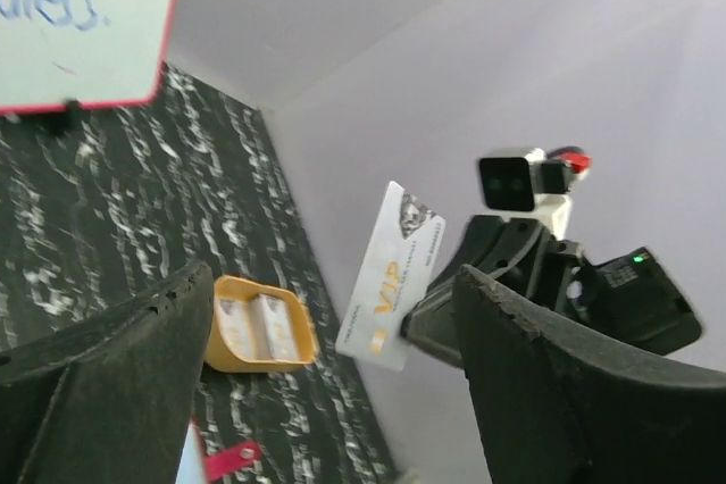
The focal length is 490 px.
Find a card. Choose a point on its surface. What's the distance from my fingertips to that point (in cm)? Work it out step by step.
Where the fingertips would meet: pixel (331, 274), depth ≈ 14.9 cm
Card: pixel (409, 225), depth ≈ 24.2 cm
Ahead = object depth − fingertip depth = 24.2 − 14.9 = 9.3 cm
Right of the fingertips ≈ 3.7 cm
Down from the fingertips ≈ -1.3 cm
Straight-line distance = √(ahead² + right² + down²) = √(9.3² + 3.7² + (-1.3)²) = 10.1 cm
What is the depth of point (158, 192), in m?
0.594
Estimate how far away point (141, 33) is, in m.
0.546
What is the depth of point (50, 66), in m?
0.448
